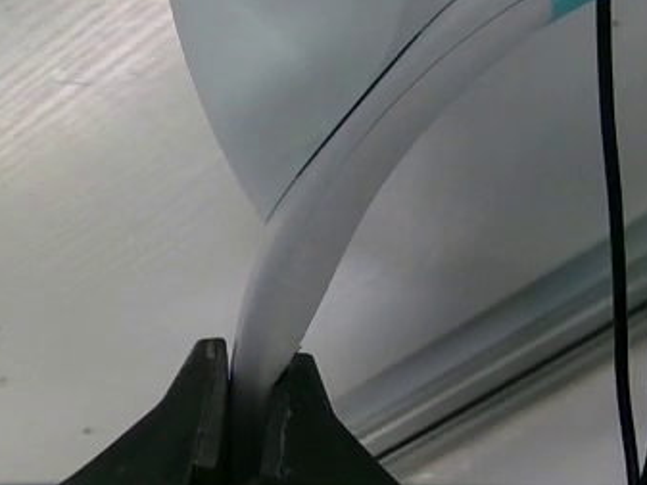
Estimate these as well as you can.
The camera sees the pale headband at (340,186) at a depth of 11.5 cm.
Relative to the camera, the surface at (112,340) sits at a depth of 28.2 cm.
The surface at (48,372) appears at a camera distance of 28.7 cm.
